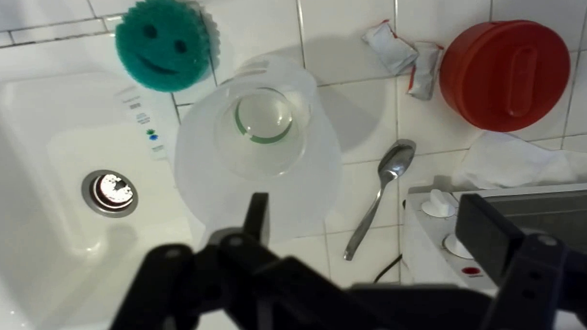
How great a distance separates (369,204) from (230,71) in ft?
0.873

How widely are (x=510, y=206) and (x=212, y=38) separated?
0.421 m

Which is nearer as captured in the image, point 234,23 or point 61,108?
point 234,23

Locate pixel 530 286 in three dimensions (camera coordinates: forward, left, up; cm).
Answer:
(8.6, -5.8, -3.0)

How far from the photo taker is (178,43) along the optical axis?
1.275 feet

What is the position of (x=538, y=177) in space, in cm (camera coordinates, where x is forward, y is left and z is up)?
(47.6, -33.3, -1.7)

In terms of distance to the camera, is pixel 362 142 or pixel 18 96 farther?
pixel 18 96

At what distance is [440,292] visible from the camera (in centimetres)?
9.3

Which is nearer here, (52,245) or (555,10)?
(555,10)

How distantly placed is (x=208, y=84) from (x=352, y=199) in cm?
25.2

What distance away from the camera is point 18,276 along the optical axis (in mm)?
651

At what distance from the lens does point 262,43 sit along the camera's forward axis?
41.9 centimetres

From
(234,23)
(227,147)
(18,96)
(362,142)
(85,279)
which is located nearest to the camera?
(227,147)

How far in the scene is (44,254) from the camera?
0.719 metres

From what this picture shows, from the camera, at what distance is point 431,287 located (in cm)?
9.6

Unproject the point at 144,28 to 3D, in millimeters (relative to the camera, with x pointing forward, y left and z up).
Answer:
(376, 156, 144)

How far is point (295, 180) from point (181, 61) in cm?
18.5

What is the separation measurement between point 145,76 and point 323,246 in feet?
1.121

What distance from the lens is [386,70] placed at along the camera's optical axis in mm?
433

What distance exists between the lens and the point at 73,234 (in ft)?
2.487

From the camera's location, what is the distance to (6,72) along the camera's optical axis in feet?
1.416

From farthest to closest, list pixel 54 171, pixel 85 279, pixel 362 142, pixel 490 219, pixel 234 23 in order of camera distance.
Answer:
pixel 85 279 > pixel 54 171 > pixel 362 142 > pixel 234 23 > pixel 490 219

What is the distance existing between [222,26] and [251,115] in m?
0.110
